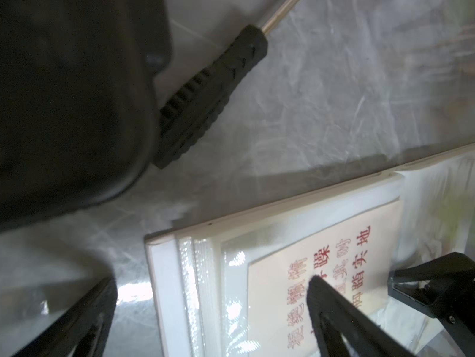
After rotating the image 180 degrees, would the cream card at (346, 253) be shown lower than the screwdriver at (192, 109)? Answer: No
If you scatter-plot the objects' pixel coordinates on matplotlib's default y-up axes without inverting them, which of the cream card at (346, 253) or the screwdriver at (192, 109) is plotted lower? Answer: The screwdriver
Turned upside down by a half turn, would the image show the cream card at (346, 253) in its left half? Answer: Yes
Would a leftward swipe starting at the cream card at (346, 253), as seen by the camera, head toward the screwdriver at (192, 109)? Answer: Yes
